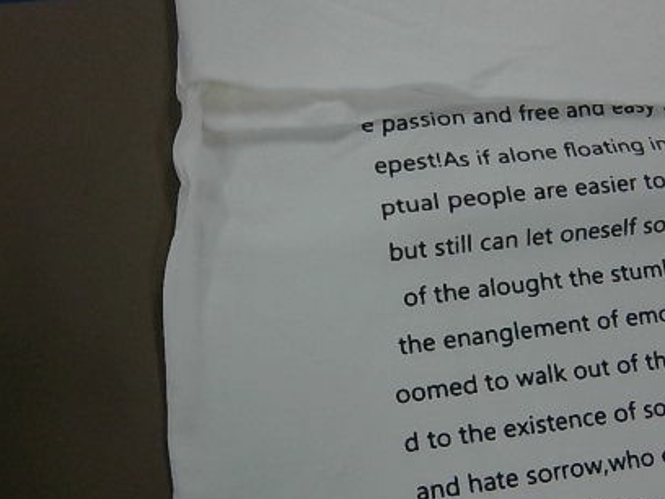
Kindly provide the distance between the spot at (393,43) and the spot at (657,62). Measure in inches. Tell me briefly.
About 5.6 inches, straight-line.

Depth estimate for the spot at (246,335), please. Measure in inches. Tell me briefly.
13.8 inches or so.

Distance of the spot at (336,10) from camera < 24 inches?
Yes.

Determine the distance from the spot at (246,335) to the spot at (346,172). Measure in inches. Tell me briefly.
They're about 3.7 inches apart.

From where the camera stands, is the spot at (165,318) or the spot at (657,62) closer? Tell me briefly.
The spot at (165,318) is nearer the lens.

Camera distance of the spot at (393,43) (inches)? Tell me briefly.
It's roughly 15.3 inches from the lens.

need distance the spot at (336,10) to the spot at (165,318)
Measure in inches. Tell me briefly.
~7.0 inches

